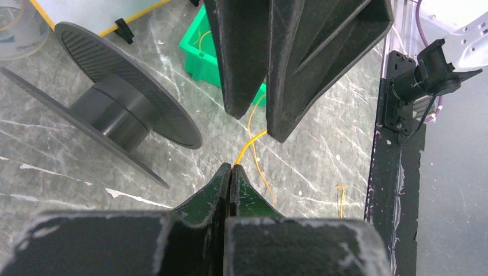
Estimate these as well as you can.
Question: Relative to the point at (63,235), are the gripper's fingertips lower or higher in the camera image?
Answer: Higher

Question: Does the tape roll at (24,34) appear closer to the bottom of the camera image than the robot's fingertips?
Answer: No

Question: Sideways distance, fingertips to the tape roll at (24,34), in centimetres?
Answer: Left: 30.8 centimetres

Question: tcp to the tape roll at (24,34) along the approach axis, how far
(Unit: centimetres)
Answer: 25.4 centimetres

